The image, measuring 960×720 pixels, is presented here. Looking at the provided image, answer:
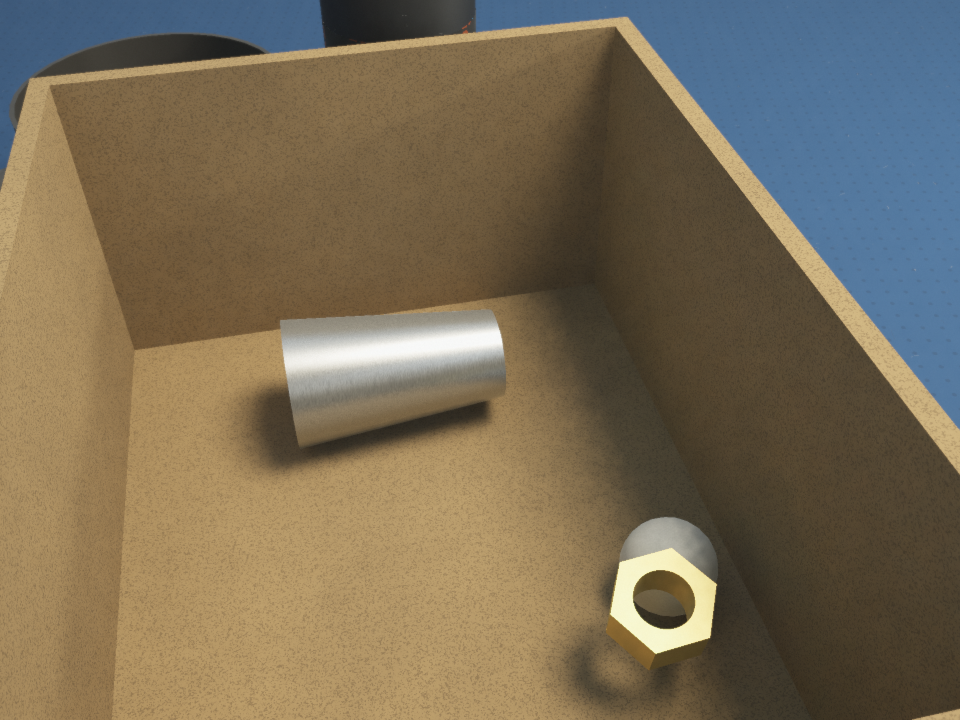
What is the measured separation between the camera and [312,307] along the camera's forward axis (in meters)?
0.592

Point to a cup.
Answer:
(388, 369)

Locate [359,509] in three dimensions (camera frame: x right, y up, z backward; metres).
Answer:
(-0.060, -0.074, -0.493)

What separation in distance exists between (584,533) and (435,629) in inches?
3.45

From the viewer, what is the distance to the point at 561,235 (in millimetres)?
596

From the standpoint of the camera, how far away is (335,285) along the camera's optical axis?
58.5 centimetres

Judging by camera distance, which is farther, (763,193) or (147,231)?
(147,231)

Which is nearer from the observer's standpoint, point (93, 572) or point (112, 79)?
point (93, 572)

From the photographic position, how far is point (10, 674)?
0.305 m

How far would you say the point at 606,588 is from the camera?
45.7 centimetres

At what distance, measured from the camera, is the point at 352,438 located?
1.736 ft

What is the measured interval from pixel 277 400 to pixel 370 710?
196mm

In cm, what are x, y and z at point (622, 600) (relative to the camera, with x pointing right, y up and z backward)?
(5.6, -9.4, -39.0)

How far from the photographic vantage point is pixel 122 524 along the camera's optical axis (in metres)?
0.485

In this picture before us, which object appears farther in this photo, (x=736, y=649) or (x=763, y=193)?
(x=736, y=649)

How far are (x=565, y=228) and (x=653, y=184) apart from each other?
105 mm

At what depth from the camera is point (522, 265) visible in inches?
23.82

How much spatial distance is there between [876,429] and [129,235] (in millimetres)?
390
